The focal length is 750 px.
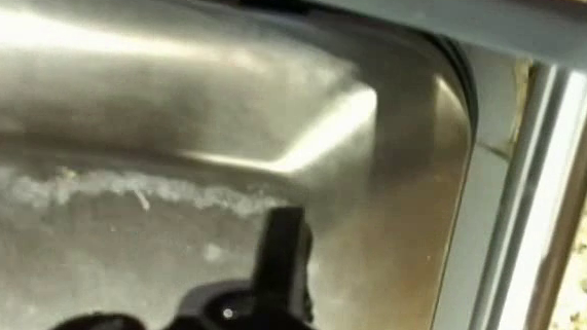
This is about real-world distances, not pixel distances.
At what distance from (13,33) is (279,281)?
145 mm

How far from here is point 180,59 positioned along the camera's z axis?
0.757ft

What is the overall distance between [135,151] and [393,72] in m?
0.083

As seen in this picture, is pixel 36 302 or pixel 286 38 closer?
pixel 286 38

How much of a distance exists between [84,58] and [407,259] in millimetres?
120

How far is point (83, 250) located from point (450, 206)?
118 mm

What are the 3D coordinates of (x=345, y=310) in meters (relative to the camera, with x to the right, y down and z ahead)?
(0.018, 0.049, 0.252)

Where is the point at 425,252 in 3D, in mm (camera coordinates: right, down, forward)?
(44, 29, 250)

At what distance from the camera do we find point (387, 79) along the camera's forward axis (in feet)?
0.746

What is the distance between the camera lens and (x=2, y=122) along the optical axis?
0.236 metres

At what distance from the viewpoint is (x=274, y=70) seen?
22.8cm

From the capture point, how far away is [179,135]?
0.236m

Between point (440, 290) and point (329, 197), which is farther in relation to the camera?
point (440, 290)

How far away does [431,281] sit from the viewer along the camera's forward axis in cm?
25.6

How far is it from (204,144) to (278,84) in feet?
0.097

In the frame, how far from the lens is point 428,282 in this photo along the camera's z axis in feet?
0.836

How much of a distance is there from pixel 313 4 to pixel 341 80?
0.024m

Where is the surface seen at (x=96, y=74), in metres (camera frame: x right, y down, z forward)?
(-0.058, -0.027, 0.234)

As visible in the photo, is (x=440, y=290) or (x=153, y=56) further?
(x=440, y=290)

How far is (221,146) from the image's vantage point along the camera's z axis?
0.772 ft

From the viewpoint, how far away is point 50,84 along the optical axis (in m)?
0.235
